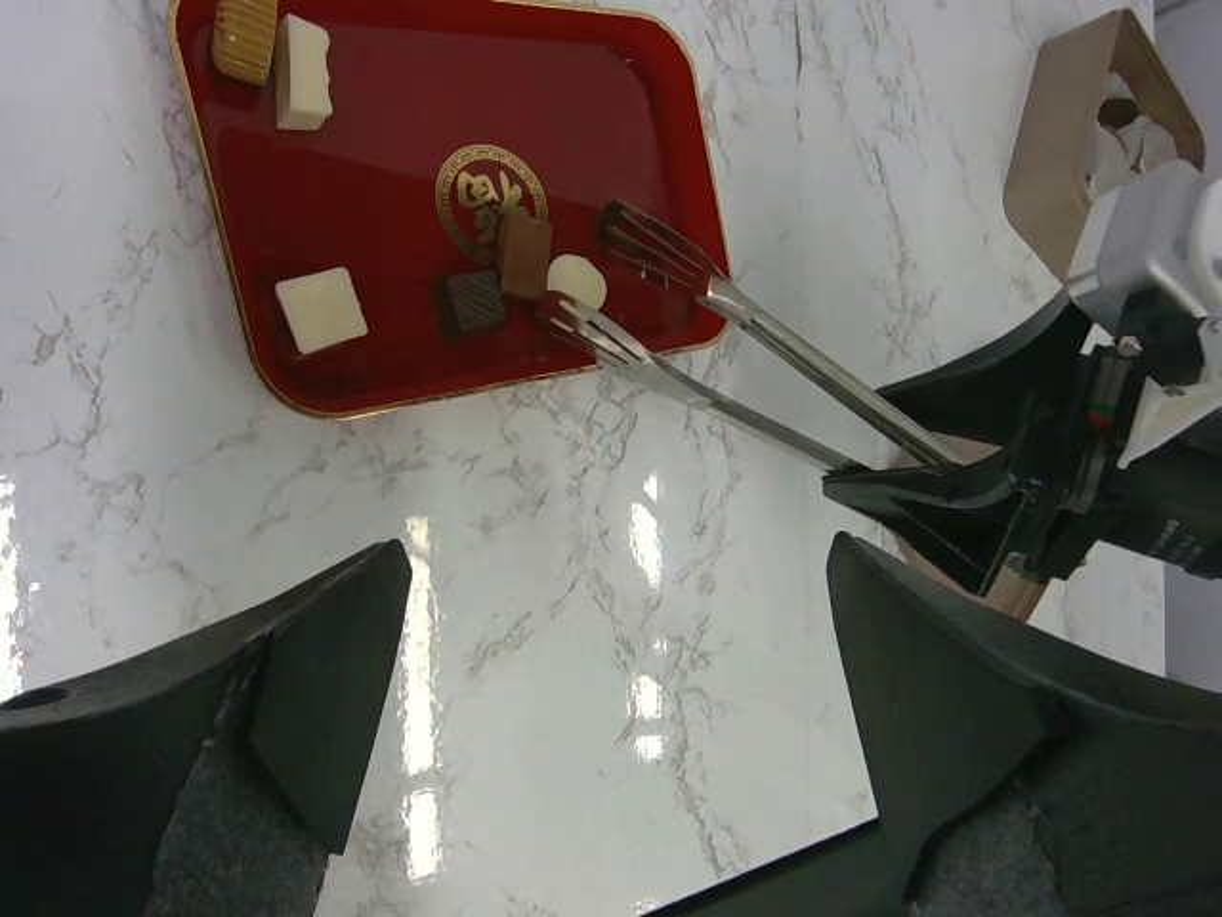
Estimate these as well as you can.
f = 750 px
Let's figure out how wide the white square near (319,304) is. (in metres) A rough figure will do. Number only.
0.03
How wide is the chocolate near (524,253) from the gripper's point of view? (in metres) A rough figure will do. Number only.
0.02
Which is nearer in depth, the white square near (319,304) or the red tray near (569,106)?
white square
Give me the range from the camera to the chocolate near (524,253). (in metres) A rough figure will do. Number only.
0.33
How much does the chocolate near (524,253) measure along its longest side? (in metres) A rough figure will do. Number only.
0.04
